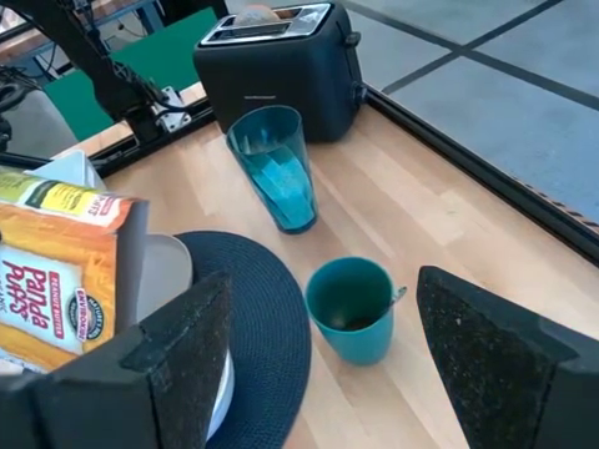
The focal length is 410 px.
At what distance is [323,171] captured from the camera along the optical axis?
62.7cm

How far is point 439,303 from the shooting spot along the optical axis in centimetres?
9.4

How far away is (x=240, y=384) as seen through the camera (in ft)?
1.421

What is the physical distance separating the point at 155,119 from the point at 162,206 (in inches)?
8.04

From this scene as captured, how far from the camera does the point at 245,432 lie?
0.400 metres

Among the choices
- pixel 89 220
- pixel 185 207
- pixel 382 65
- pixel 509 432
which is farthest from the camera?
pixel 382 65

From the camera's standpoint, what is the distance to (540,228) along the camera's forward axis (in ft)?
1.550

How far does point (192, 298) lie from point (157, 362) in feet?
0.082

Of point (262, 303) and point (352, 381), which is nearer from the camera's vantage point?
point (352, 381)

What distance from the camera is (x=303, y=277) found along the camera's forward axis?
0.509 m

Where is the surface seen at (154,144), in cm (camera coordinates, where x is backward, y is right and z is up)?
(-78.5, -28.7, 15.9)

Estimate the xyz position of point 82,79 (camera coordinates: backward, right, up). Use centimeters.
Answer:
(-169.7, -93.5, 62.8)

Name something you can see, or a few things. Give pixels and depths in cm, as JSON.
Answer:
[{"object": "glossy crinkled cereal bag", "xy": [8, 281], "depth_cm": 32.5}]

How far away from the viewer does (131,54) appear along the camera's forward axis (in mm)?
1737

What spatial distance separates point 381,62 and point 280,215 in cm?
214.4

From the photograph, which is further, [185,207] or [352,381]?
[185,207]

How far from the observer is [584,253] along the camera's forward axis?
0.437m

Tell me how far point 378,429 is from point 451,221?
0.853ft
